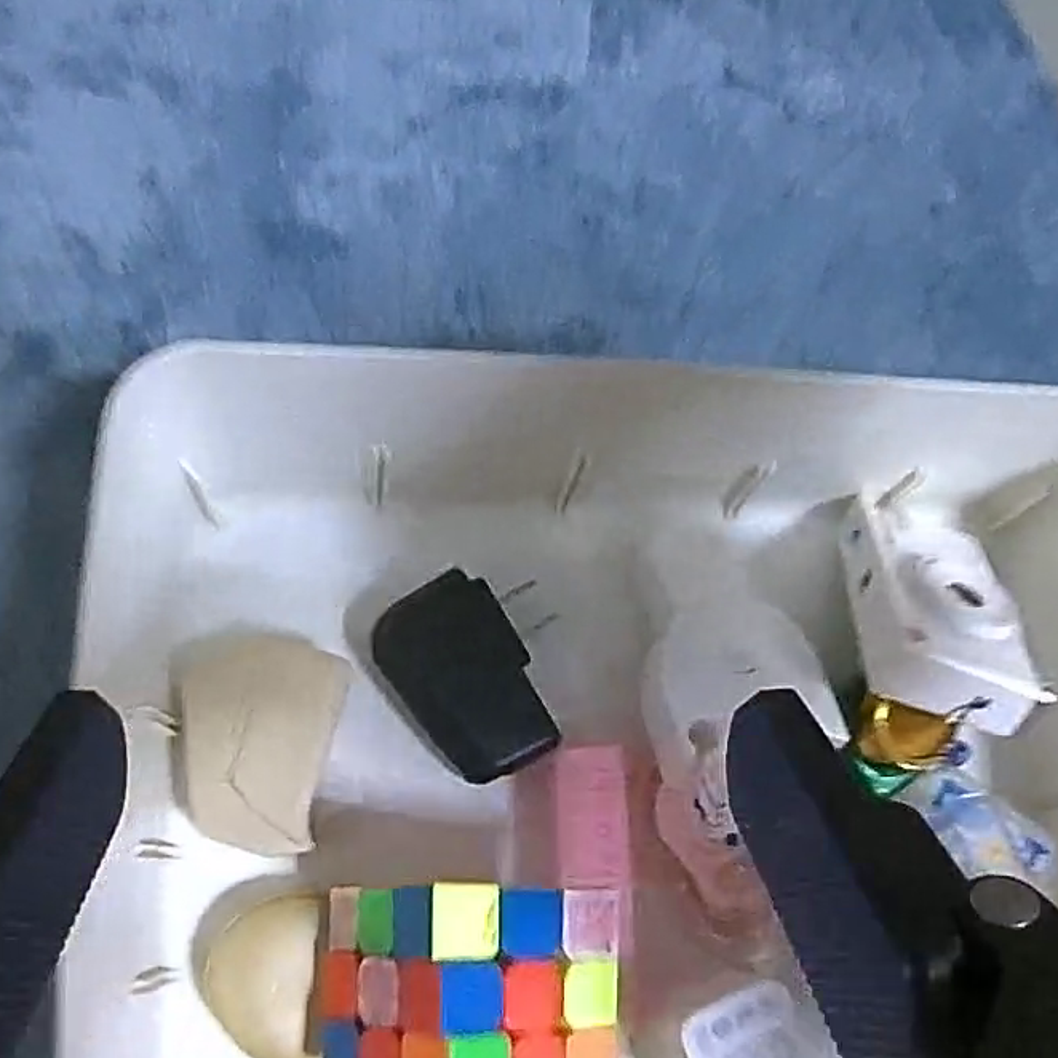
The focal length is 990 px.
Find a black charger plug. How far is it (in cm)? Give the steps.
Location: (464, 665)
Endpoints: (409, 591), (515, 774)
Size in pixels = √((515 - 409)² + (774 - 591)²) = 211 px
True size ≈ 5.8 cm
Depth = focal length × true size / size in pixels = 990 × 5.8 / 211 = 27.2 cm
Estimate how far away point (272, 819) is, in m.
0.243
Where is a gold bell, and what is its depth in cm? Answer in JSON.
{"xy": [900, 729], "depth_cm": 24.8}
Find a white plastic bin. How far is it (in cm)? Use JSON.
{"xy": [136, 483], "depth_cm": 23.6}
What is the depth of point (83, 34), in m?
0.381
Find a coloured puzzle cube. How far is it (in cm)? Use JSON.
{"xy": [470, 993], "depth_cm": 19.0}
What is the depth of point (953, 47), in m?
0.425
